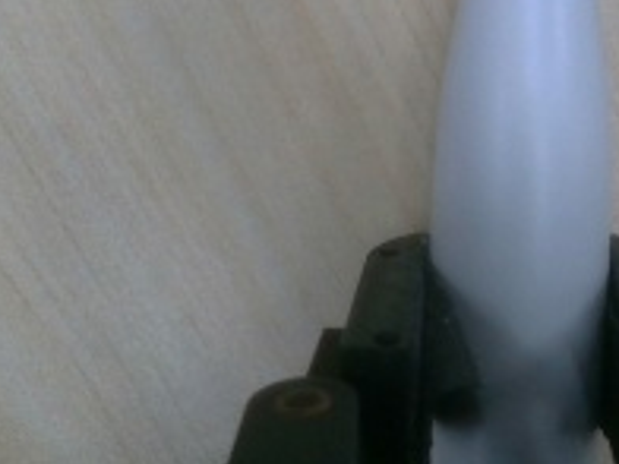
Operator: How far away from the viewer does pixel (140,392) sit? No need to be exact.
Robot: Maybe 13 cm.
Operator: please estimate depth for pixel (181,1)
No need to be exact.
Robot: 11 cm or so.
Operator: Need the closer of pixel (191,200) and pixel (617,257) to the camera.
Robot: Pixel (617,257), it seems.
Operator: Work out how far pixel (159,266) is from the camera's viewpoint. No need to be exact.
Robot: Its depth is about 12 cm.
Operator: How far back from the lens is pixel (513,304)? No need to be exact.
Robot: About 8 cm from the camera.
Operator: How far away from the viewer does pixel (491,235) sit? No need to be exact.
Robot: The depth is 8 cm.
